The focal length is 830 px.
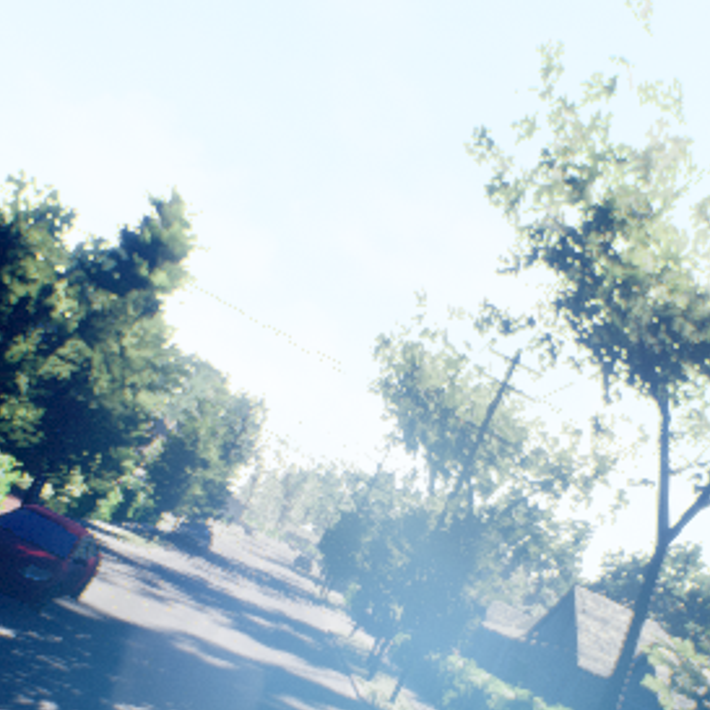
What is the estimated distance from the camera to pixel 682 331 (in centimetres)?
2727

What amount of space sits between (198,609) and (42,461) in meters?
7.57

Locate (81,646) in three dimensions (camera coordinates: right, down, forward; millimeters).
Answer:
(-4936, 5316, 14606)

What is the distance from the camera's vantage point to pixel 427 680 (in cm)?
3059

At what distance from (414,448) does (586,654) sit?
48.5 ft

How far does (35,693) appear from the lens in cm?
1092

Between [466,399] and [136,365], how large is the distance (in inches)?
770

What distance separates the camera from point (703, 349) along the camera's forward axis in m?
29.7

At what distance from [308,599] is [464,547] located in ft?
98.3

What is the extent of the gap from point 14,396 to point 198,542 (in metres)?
34.1

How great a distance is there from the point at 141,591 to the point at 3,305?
40.9 feet

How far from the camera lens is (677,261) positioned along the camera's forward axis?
83.2 ft

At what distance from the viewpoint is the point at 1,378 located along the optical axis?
1433 centimetres

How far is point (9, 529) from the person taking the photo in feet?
54.1

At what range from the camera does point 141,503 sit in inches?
1854

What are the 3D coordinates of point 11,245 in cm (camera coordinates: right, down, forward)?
(-535, -152, 1416)

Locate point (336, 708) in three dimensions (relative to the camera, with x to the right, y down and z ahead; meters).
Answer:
(-0.46, 8.61, 18.96)

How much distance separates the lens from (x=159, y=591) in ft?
84.2
